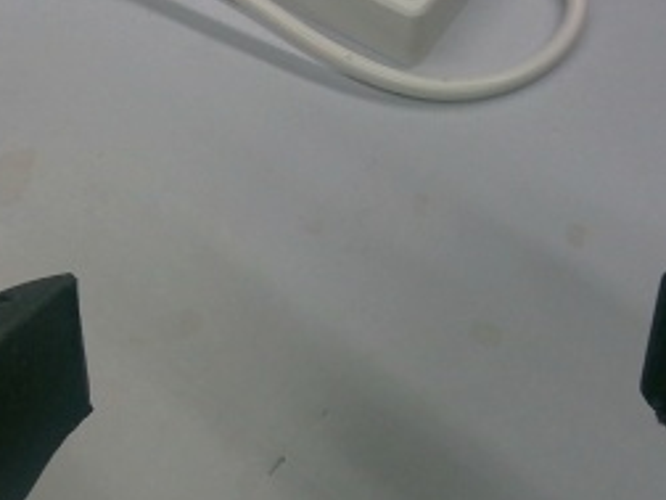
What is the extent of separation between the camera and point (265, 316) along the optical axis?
6.83 inches

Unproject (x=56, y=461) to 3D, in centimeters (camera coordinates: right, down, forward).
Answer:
(-8.0, 6.1, 16.1)

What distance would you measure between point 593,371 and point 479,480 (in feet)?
0.14

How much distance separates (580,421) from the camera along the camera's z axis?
0.16 m

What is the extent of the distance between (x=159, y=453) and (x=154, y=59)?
5.48 inches

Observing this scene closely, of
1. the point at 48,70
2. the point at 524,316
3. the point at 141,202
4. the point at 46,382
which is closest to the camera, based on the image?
the point at 46,382

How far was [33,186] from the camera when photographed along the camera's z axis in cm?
19.4

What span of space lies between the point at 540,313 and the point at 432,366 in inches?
1.40

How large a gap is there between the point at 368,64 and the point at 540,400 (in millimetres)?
117

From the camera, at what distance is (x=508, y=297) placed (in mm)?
172

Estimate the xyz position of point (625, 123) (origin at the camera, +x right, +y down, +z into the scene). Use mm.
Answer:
(95, -41, 191)

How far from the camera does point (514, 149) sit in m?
0.19

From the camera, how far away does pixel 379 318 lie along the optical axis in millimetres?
172

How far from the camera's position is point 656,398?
0.09m

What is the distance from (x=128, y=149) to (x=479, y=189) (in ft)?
0.39

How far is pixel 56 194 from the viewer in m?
0.19

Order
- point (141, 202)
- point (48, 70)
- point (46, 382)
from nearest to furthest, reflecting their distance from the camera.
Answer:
point (46, 382), point (141, 202), point (48, 70)

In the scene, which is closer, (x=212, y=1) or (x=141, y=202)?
(x=141, y=202)

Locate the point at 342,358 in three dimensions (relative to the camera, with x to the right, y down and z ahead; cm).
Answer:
(0.3, 3.2, 16.8)

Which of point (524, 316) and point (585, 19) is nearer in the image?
point (524, 316)

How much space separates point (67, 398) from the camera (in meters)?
0.08

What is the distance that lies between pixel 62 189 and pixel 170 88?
5.2 cm
